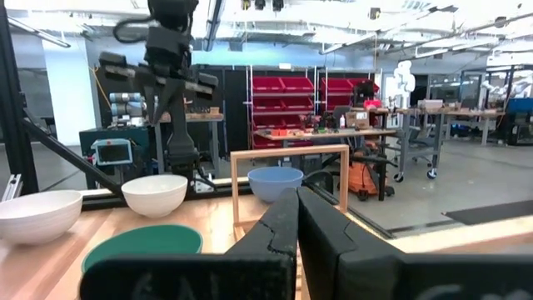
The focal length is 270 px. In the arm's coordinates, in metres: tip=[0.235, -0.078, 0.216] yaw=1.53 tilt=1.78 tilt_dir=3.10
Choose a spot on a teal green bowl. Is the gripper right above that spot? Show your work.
Teal green bowl: pixel (156, 240)
Where the gripper would land: below the image
Error right in the image ≈ -0.191 m
Error up in the image ≈ 0.299 m
Image right, in the arm's axes = (cos(yaw), sin(yaw)) = (cos(1.53), sin(1.53)) = (0.041, 0.999)
Image up, in the arm's axes = (-sin(yaw), cos(yaw)) = (-0.999, 0.041)
Move = error right × image right + error up × image up = -0.191 × (0.041, 0.999) + 0.299 × (-0.999, 0.041) = (-0.307, -0.179) m
New position = tip + move = (0.235, -0.078) + (-0.307, -0.179) = (-0.072, -0.257) m
Distance to move = √((-0.307)² + (-0.179)²) = 0.355 m
Lined up (within 0.02 m)? 0.355 ≥ 0.02, so no
